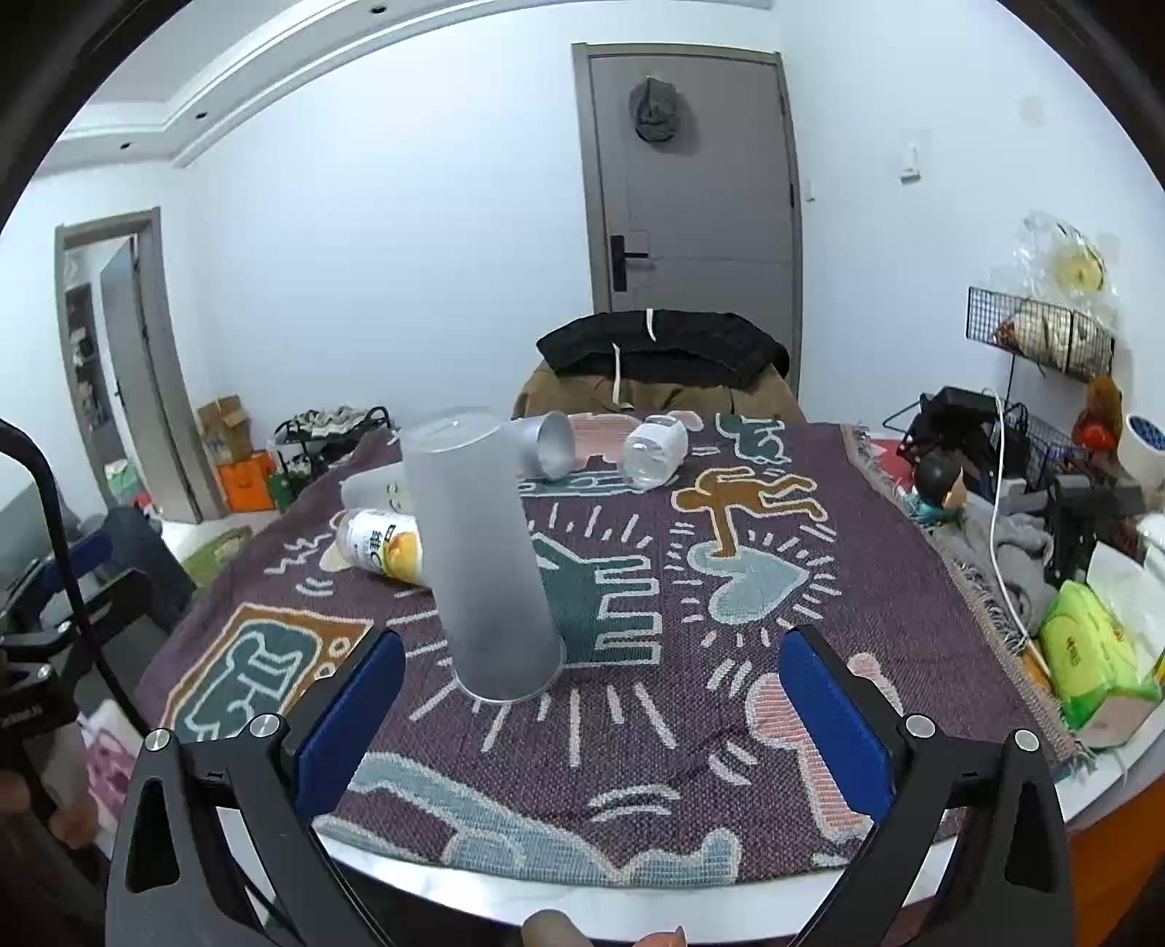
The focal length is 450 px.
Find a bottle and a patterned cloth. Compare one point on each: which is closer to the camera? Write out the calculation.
Bottle: at (653, 449), depth ≈ 51.1 cm
Patterned cloth: at (669, 764), depth ≈ 23.1 cm
Comparison: 23.1 < 51.1
Closer: patterned cloth
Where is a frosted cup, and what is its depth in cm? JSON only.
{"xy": [507, 653], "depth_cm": 27.1}
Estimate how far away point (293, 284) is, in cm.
169.3
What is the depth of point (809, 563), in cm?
38.4
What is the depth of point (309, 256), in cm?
162.6
